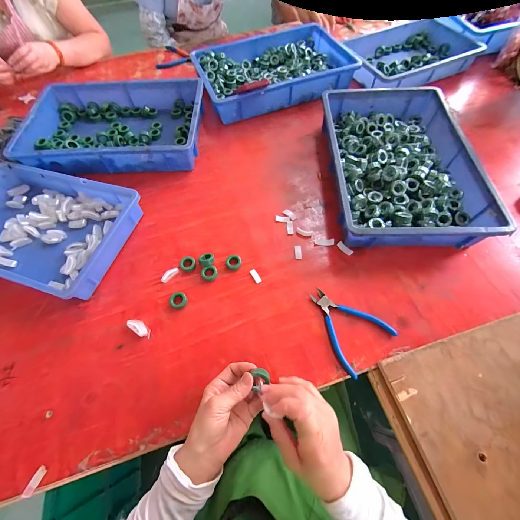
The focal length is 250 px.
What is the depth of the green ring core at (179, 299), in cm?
46.6
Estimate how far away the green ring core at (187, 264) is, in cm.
50.0
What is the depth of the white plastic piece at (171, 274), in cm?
49.1
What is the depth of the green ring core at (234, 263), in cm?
49.8
